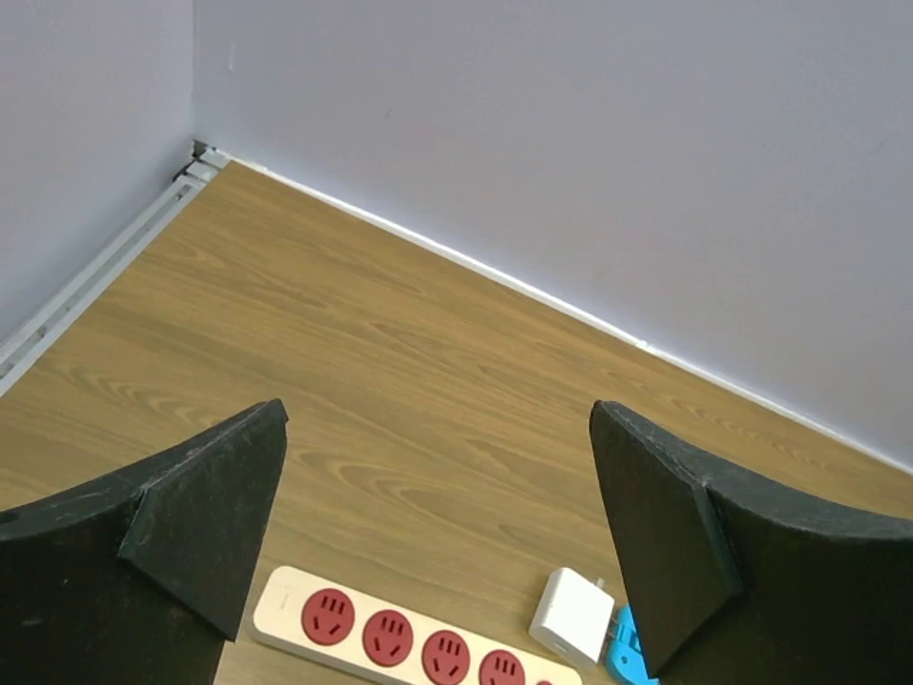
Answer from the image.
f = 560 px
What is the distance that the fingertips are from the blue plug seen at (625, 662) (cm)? 42
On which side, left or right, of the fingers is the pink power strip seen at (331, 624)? left
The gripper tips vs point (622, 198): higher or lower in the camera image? lower
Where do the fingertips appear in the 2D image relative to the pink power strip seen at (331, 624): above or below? above
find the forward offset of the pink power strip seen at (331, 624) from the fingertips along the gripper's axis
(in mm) 12
